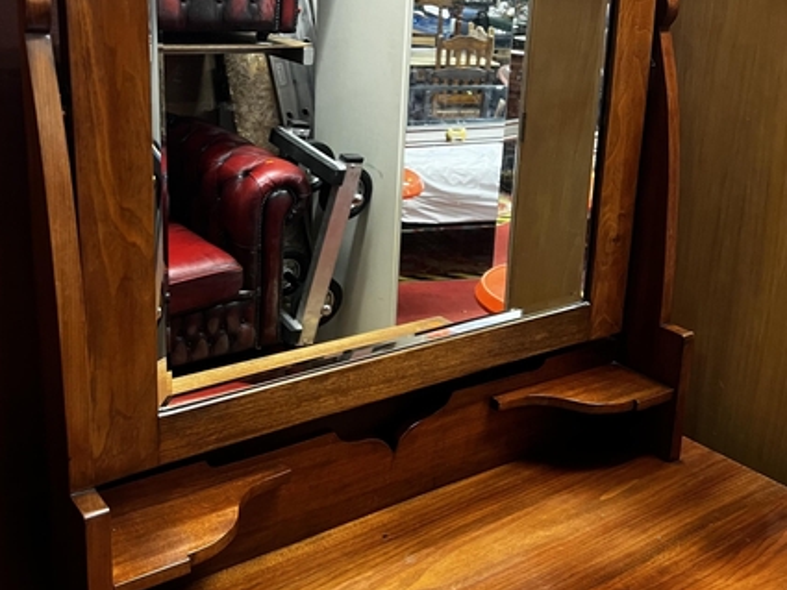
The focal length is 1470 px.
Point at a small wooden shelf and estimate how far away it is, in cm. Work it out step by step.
Position in the image: (178, 520)
Edges: (113, 559), (280, 465)
Size in pixels = sqrt((280 - 113)^2 + (559 - 465)^2) = 192 px
Real size ≈ 18.1 cm
Distance from the camera = focal length * real size / size in pixels = 1470 * 18.1 / 192 = 138.6 cm
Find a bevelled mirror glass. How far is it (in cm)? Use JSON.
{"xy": [363, 143], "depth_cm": 156.7}
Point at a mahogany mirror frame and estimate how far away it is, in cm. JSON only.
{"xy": [121, 110], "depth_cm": 133.0}
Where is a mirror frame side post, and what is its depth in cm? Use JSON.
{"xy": [108, 87], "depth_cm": 131.9}
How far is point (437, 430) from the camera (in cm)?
166.2
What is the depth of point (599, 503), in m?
1.692
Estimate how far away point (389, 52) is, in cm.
155.5
